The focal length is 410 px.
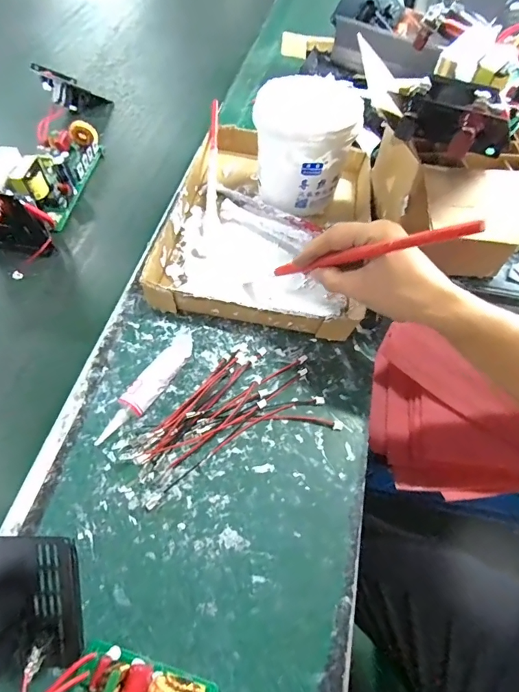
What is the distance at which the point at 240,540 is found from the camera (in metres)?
0.335

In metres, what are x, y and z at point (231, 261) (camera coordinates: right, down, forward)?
(-0.033, -0.101, 0.489)

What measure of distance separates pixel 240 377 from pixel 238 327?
0.063m

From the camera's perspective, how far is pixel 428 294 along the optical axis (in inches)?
12.55

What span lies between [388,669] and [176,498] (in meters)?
0.340

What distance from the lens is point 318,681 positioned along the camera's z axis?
290 mm

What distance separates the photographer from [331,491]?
357 millimetres

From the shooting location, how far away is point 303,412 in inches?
15.55

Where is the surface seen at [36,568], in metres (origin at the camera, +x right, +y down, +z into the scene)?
(-0.150, 0.150, 0.276)

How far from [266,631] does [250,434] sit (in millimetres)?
151

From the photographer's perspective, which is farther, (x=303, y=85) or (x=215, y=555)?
(x=303, y=85)

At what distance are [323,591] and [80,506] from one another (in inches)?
8.23

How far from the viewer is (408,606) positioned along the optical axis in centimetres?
49.5

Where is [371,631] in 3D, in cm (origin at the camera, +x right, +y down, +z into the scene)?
(13.5, 34.4, 49.4)

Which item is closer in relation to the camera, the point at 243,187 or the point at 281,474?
the point at 281,474

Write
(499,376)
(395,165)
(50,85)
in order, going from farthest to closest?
(50,85), (395,165), (499,376)

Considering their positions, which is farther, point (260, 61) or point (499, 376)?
point (260, 61)

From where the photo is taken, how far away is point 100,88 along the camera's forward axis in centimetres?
72.9

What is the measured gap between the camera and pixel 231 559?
0.328 meters

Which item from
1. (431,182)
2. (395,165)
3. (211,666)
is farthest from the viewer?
(395,165)

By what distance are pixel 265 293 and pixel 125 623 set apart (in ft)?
1.074

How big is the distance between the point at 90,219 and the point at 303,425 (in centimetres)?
39.4

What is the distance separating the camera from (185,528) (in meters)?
0.338
